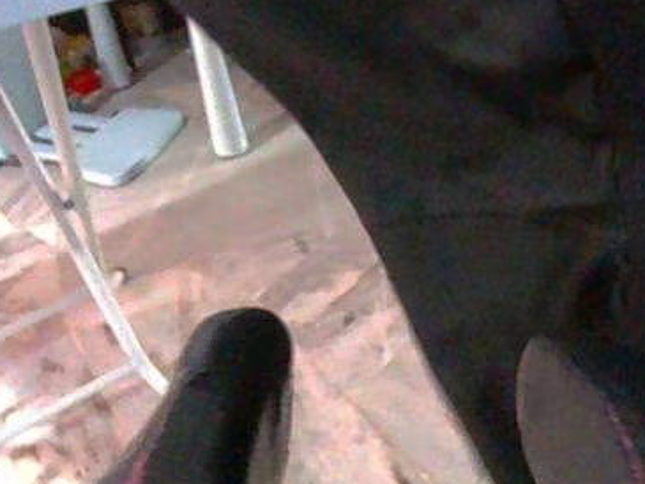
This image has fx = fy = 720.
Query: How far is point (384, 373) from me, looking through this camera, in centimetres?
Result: 108.9 centimetres
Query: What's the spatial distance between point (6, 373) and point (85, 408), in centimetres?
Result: 17.7 centimetres
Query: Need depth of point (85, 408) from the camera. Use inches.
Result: 44.1 inches
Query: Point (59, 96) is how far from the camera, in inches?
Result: 32.4 inches
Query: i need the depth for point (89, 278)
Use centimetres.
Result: 96.5 centimetres
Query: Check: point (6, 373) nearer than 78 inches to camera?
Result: Yes
